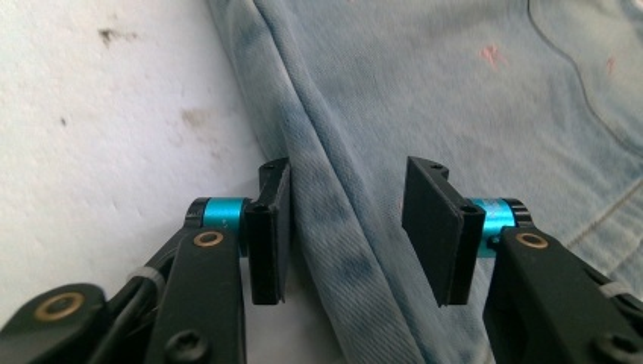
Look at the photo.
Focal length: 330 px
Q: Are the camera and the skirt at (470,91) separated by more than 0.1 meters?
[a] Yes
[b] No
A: [a]
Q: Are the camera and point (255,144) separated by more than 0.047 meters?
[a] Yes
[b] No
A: [a]
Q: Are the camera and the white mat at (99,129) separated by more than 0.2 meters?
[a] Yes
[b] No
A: [b]
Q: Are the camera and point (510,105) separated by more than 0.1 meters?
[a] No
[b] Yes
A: [b]
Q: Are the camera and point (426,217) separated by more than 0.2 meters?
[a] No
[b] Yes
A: [a]
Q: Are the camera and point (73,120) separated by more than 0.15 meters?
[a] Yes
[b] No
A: [b]
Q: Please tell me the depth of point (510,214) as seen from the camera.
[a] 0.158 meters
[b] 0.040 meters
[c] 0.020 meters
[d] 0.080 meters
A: [d]
